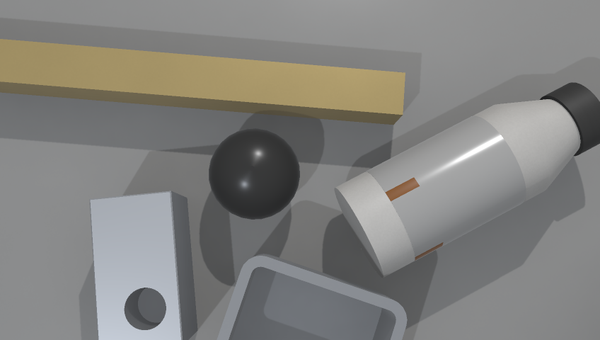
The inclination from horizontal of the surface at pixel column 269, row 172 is 23 degrees.
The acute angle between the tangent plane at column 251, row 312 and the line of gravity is 90 degrees.
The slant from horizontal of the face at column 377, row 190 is 33 degrees.
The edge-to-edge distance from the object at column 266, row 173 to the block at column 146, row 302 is 0.014 meters.
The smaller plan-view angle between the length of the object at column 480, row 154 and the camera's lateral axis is 28 degrees.
